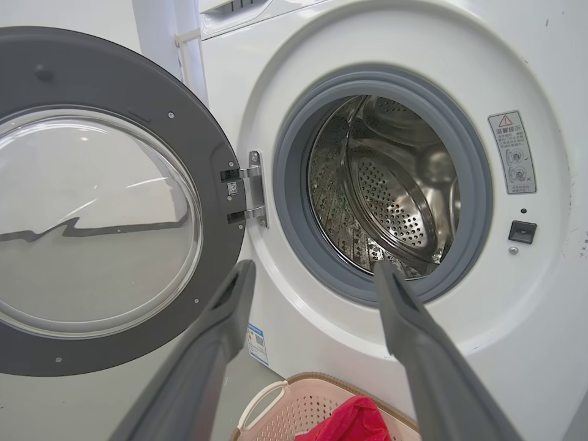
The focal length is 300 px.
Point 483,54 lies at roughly 26.8cm from the camera.
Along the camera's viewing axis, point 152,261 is 44.4cm out.
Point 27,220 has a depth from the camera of 34.3cm.
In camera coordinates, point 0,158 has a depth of 32.2cm.
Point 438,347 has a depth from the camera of 6.8cm.
